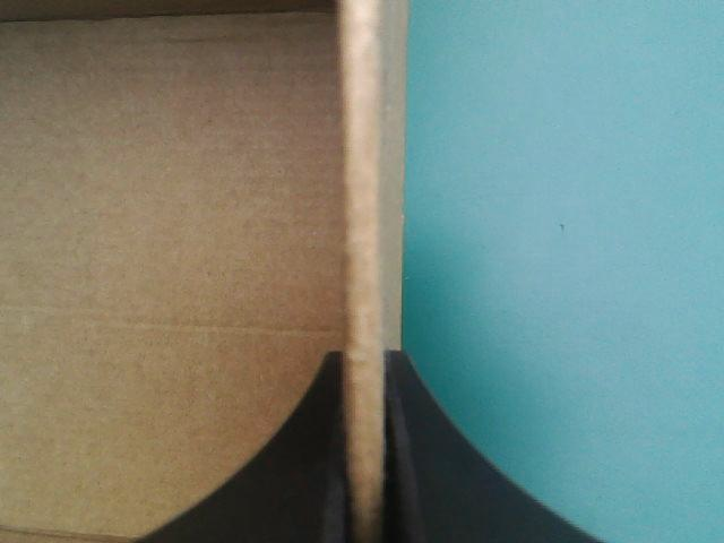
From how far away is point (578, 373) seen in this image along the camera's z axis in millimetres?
292

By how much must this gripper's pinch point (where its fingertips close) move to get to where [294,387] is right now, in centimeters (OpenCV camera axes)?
(-2.2, 1.3, 5.6)

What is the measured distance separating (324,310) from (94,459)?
8.9cm

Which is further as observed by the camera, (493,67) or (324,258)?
(493,67)

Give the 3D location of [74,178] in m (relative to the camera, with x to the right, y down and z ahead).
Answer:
(-0.088, -0.021, 0.173)

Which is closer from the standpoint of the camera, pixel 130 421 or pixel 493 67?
pixel 130 421

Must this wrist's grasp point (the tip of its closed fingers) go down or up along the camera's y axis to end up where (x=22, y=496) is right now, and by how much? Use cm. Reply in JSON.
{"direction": "down", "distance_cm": 5.2}

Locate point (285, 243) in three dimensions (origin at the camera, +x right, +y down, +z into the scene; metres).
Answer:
(-0.023, 0.000, 0.172)

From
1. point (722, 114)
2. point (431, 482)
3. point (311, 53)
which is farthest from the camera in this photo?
point (722, 114)

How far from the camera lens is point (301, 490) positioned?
0.229ft

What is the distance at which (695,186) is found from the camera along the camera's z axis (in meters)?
0.300

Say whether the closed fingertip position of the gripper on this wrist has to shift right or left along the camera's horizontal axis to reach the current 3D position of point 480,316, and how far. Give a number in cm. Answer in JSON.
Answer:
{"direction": "right", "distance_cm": 6.5}

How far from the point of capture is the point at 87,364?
179mm

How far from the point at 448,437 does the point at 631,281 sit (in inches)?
9.75

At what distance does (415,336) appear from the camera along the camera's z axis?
1.031ft

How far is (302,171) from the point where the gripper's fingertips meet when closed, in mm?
74

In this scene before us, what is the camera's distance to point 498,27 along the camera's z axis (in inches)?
13.57

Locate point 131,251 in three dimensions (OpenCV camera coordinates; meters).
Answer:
(-0.071, 0.002, 0.174)

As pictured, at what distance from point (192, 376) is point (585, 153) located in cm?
24.5

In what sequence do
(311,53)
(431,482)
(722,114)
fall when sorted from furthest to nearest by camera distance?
(722,114)
(311,53)
(431,482)

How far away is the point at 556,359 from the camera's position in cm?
29.6

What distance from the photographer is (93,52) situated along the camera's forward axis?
0.169m

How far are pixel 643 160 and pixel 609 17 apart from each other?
90 millimetres

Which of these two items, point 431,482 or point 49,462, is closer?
point 431,482

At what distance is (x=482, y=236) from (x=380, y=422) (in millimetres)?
247

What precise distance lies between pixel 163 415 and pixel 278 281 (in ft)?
0.186

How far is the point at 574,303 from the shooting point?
300mm
